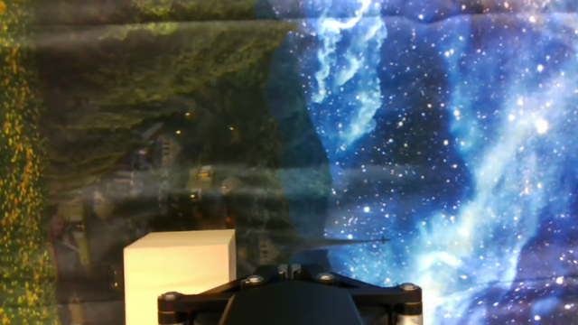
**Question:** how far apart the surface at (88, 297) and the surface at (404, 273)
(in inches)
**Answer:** 8.8 inches.

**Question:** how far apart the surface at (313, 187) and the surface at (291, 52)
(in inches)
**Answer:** 3.8 inches.

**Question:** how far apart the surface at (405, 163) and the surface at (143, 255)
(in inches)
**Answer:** 7.4 inches.

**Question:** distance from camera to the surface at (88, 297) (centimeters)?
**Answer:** 28.0 centimeters.

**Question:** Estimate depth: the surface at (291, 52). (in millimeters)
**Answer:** 292 millimeters.

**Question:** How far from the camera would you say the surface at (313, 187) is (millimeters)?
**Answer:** 292 millimeters.

